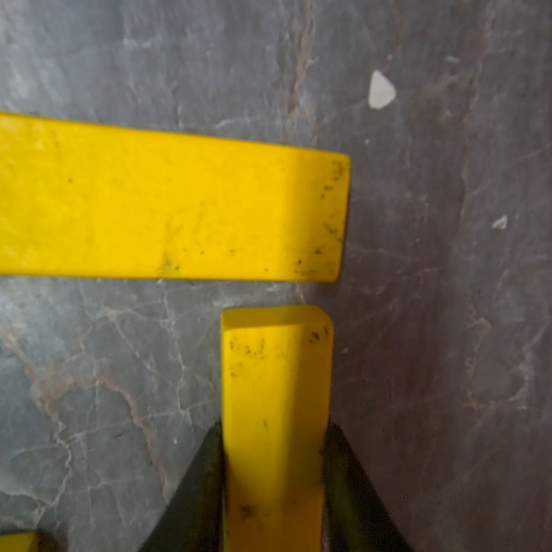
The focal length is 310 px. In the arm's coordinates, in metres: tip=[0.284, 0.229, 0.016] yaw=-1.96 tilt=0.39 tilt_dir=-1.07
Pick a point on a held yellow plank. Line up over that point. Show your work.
Held yellow plank: at (277, 364)
Spot straight below the gripper: (271, 446)
Offset right in the image ≈ -0.001 m
Offset up in the image ≈ 0.029 m
Image right, in the arm's axes = (cos(yaw), sin(yaw)) = (cos(-1.96), sin(-1.96)) = (-0.379, -0.925)
Image up, in the arm's axes = (-sin(yaw), cos(yaw)) = (0.925, -0.379)
Move = offset right · image right + offset up · image up = -0.001 · (-0.379, -0.925) + 0.029 · (0.925, -0.379) = (0.027, -0.010) m
New position = tip + move = (0.284, 0.229) + (0.027, -0.010) = (0.311, 0.219) m
Length of the move = √(0.027² + (-0.010)²) = 0.029 m
Lined up before moving (within 0.02 m)? 0.029 ≥ 0.02, so no
